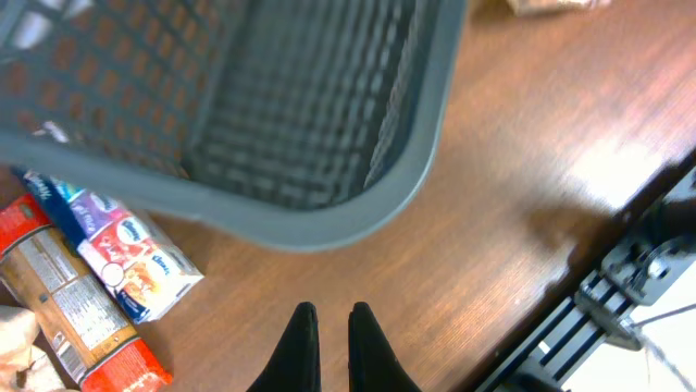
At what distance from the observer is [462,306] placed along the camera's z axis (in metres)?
0.42

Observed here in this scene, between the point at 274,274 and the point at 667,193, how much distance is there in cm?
49.3

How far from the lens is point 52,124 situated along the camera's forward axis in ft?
0.84

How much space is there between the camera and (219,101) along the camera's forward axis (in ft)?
1.51

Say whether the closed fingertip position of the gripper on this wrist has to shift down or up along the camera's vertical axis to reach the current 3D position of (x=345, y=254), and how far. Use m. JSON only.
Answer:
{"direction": "down", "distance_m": 0.038}

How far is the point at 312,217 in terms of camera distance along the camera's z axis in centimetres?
16.8

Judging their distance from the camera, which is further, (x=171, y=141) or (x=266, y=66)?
(x=266, y=66)

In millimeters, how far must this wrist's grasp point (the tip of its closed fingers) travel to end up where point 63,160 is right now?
176

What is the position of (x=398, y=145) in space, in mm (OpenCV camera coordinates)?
(26, -27, 185)

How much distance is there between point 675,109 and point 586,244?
8.89 inches

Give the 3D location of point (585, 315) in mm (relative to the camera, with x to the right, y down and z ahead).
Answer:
(272, 136, 402)

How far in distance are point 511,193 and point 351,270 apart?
0.741ft

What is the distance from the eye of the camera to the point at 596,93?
0.47 meters

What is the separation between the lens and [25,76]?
242mm

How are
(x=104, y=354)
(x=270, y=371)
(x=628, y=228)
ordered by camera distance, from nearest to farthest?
(x=270, y=371) → (x=104, y=354) → (x=628, y=228)

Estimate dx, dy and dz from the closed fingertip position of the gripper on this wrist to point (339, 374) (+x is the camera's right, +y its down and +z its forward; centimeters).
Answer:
(-1.0, 17.5, 32.0)

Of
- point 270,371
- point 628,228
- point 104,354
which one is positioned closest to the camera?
point 270,371

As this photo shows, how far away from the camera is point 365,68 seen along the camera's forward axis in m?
0.46

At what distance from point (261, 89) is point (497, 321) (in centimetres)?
41.3

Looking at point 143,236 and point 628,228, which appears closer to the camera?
point 143,236

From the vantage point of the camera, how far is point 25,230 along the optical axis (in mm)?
426

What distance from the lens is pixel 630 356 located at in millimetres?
404

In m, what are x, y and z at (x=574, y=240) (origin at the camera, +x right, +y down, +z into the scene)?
(0.281, 0.054, 0.435)

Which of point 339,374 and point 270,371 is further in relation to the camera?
point 339,374

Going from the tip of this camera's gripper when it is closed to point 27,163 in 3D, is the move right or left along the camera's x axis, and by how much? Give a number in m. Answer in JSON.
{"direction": "left", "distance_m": 0.163}

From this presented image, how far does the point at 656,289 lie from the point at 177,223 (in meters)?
0.57

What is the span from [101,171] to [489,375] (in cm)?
43.1
